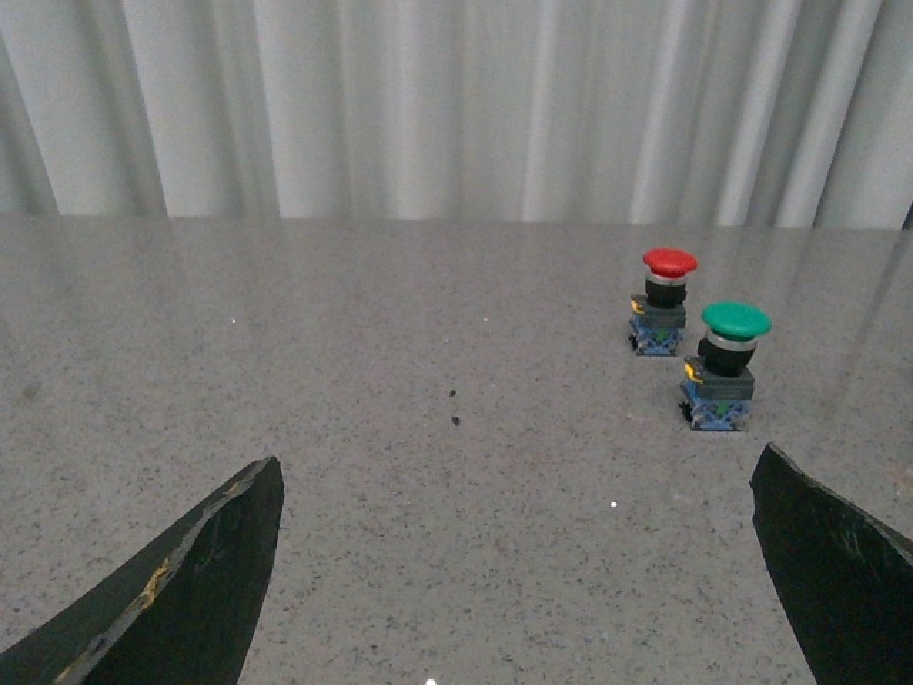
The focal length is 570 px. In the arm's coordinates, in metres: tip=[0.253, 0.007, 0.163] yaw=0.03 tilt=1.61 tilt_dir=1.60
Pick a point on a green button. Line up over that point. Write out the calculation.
Green button: pixel (739, 321)
Where the gripper would land: below the image
Offset right in the image: about 0.157 m
Offset up in the image: about 0.214 m
Image right, in the arm's axes = (cos(yaw), sin(yaw)) = (cos(0.03), sin(0.03)) = (1.000, 0.030)
Image up, in the arm's axes = (-sin(yaw), cos(yaw)) = (-0.030, 1.000)
Move = offset right * image right + offset up * image up = 0.157 * (1.000, 0.030) + 0.214 * (-0.030, 1.000) = (0.151, 0.219) m
New position = tip + move = (0.253, 0.007) + (0.151, 0.219) = (0.404, 0.226) m
Distance to move = sqrt(0.151^2 + 0.219^2) = 0.266 m
Already lined up (within 0.02 m)? 0.266 >= 0.02, so no
